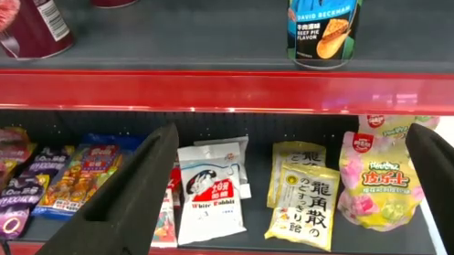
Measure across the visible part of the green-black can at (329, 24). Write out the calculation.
Physical size ~ 6.0 cm
Edge pixels: (287, 23), (354, 25)
Apparent size = sqrt((354 - 287)**2 + (25 - 23)**2) = 67 px
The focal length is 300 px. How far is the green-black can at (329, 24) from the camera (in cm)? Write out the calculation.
Distance from the camera = focal length * physical size / apparent size = 300 * 6.0 / 67 = 26.9 cm
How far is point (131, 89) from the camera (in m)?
0.30
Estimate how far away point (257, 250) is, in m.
0.59
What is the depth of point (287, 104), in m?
0.30
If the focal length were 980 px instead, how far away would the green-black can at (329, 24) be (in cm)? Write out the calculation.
Distance from the camera = focal length * physical size / apparent size = 980 * 6.0 / 67 = 87.8 cm
